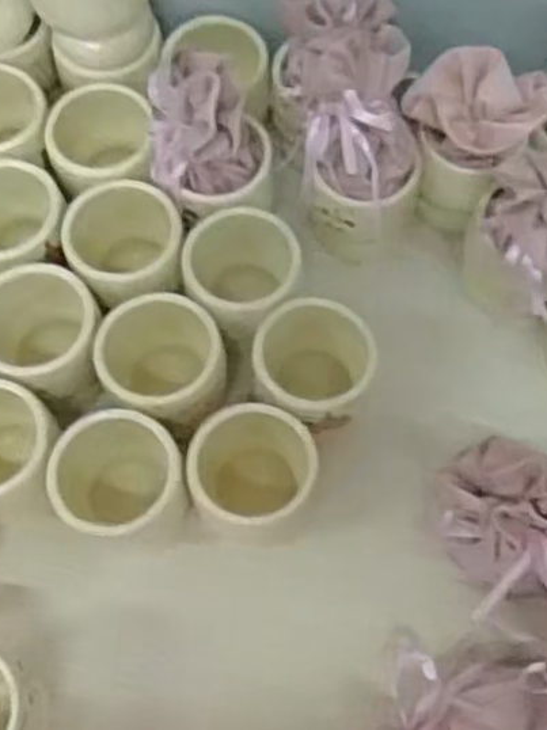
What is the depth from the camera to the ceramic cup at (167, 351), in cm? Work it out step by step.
Edges: (92, 359), (227, 359)
Physical span across the view ≈ 8.4 cm
Span in the image = 227 - 92 = 135 px
Focal length ≈ 900 px
Depth = focal length * physical span / span in the image = 900 * 8.4 / 135 = 56.0 cm
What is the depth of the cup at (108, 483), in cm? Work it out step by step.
Edges: (46, 474), (183, 474)
Physical span across the view ≈ 8.2 cm
Span in the image = 183 - 46 = 137 px
Depth = focal length * physical span / span in the image = 900 * 8.2 / 137 = 53.9 cm
